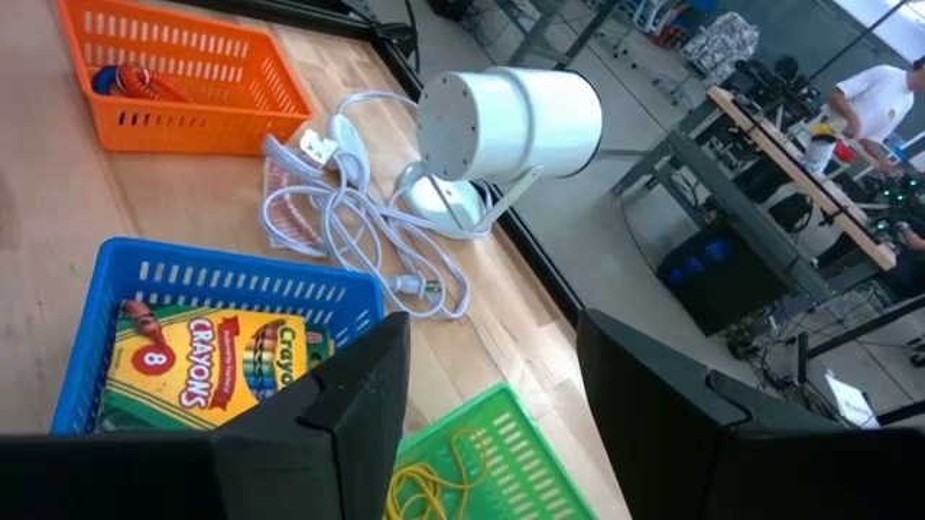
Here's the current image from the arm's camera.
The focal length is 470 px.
- Would the gripper have to move left or right to meet the yellow-green crayon box at (201, 354)?
- Left
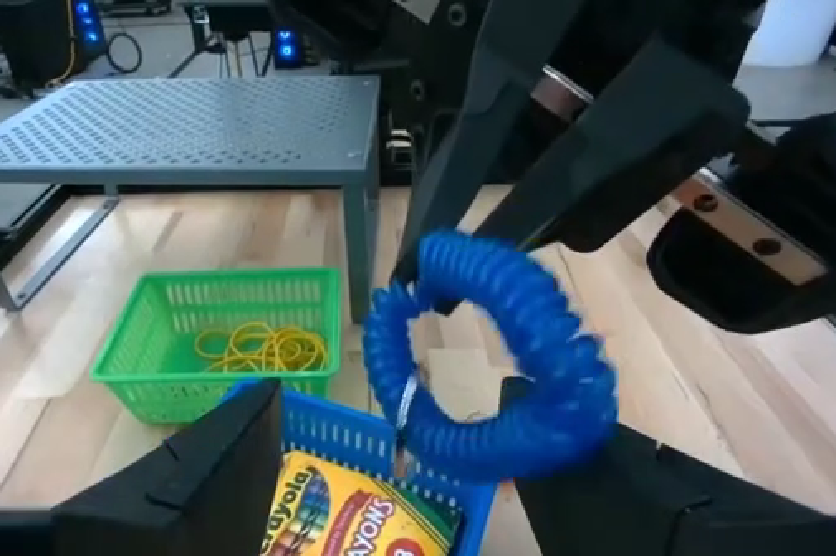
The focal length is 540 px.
- Would the gripper have to move left or right to meet the green basket at (225, 338)?
- Left
